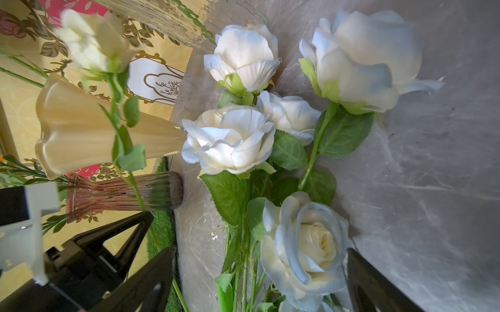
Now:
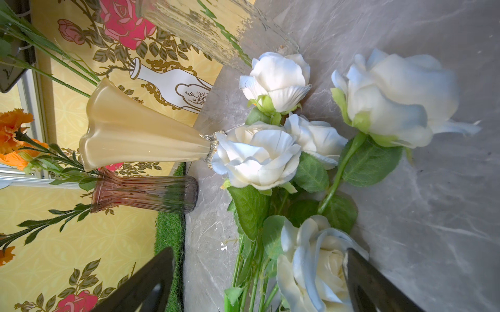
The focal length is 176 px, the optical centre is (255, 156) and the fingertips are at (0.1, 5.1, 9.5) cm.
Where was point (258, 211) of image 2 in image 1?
[238, 196]
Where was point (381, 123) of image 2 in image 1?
[350, 89]
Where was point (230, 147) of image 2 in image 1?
[198, 132]
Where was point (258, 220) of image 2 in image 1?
[240, 205]
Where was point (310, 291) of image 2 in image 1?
[293, 265]
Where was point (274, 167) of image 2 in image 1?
[246, 148]
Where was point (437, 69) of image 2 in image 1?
[399, 23]
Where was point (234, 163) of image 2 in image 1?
[203, 149]
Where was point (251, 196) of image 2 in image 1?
[228, 181]
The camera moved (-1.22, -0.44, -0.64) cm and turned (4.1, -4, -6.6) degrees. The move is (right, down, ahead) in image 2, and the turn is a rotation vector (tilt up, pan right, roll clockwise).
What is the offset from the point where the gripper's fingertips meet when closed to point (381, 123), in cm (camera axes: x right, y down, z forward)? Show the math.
Match in image 1: (350, 89)
Lens distortion: small, but non-square pixels can throw off triangulation
Depth ≈ 11.4 cm
Right of the camera = (x − centre x) × depth ÷ focal length = (381 − 255) × 11.4 ÷ 176 = 8.2 cm
Down from the camera = (y − centre y) × depth ÷ focal length = (123 − 156) × 11.4 ÷ 176 = -2.1 cm
From the fingertips = (right, down, depth) − fingertips = (8.2, -2.1, 11.4) − (0.1, 5.1, 9.5) = (8.1, -7.2, 1.9) cm
If I closed now, would that point be between the fingertips? no
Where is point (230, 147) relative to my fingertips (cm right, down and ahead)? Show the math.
Match in image 1: (198, 132)
Lens distortion: small
Without the rotation = (198, 132) rotated by (-4.1, 4, 6.6) degrees = (214, 140)
Parallax in x = 214 − 230 = -16 px
Pixels from centre = 214 − 255 = -41 px
Depth = (focal length × move right − pixels from centre × move ahead) ÷ parallax = (176 × (-1.22) − (-41) × (-0.64)) ÷ (-16) = (-214.72 − 26.24) ÷ (-16) = -240.96 ÷ (-16) = 15.1 cm
Right of the camera = (x − centre x) × depth ÷ focal length = (230 − 255) × 15.1 ÷ 176 = -2.1 cm
Down from the camera = (y − centre y) × depth ÷ focal length = (147 − 156) × 15.1 ÷ 176 = -0.8 cm
From the fingertips = (right, down, depth) − fingertips = (-2.1, -0.8, 15.1) − (0.1, 5.1, 9.5) = (-2.2, -5.9, 5.6) cm
If I closed now, would that point be between the fingertips? no
